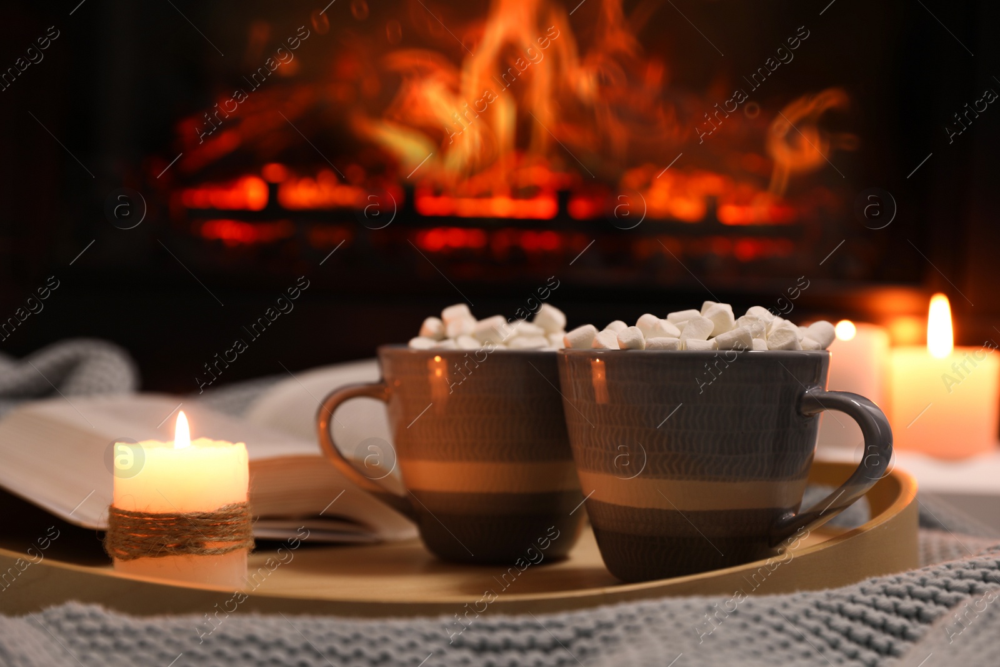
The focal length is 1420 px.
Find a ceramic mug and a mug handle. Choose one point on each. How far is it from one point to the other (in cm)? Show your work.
Ceramic mug: pixel (705, 452), depth ~ 51.9 cm
Mug handle: pixel (863, 471), depth ~ 52.2 cm
Difference across the image ~ 5.9 cm
Depth difference = 52.2 - 51.9 = 0.3 cm
Straight-line distance = sqrt(difference across the image**2 + depth difference**2) = sqrt(5.9**2 + 0.3**2) = 5.9 cm
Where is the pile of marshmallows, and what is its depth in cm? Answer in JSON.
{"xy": [705, 333], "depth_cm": 53.0}
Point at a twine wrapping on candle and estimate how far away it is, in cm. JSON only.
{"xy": [177, 532], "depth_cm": 53.4}
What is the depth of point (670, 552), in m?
0.532
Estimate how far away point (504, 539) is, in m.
0.590
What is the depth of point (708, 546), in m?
0.531
